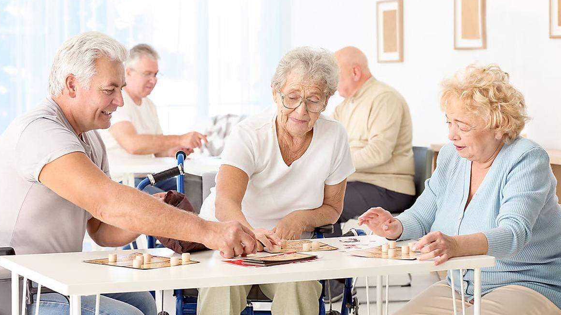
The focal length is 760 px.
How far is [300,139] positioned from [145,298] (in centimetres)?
77

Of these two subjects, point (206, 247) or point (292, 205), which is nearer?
point (206, 247)

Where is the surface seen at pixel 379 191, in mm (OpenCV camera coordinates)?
(573, 199, 4421)

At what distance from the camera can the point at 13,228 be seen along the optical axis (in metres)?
2.08

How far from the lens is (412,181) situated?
14.5 ft

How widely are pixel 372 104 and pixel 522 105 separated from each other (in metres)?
2.22

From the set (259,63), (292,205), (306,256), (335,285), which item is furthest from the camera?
(259,63)

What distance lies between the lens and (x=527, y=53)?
4578mm

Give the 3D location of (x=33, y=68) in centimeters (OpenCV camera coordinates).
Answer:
(-195, -71, 600)

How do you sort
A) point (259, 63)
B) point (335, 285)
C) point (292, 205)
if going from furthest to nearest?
point (259, 63)
point (335, 285)
point (292, 205)

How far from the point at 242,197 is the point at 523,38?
272 centimetres

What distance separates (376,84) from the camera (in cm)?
467

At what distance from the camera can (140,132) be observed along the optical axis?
15.4 ft

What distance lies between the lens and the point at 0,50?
19.3 ft

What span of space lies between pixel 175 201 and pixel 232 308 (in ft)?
1.25

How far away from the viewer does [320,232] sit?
2.63m

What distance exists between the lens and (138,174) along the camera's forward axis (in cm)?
425

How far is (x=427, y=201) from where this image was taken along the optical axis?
2.55 m

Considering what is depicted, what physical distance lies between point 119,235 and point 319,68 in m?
0.86

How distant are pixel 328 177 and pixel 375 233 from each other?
0.41 m

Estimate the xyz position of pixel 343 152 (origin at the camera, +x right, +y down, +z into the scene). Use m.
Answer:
(0.23, -0.02, 2.74)

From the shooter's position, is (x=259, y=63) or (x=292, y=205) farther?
(x=259, y=63)
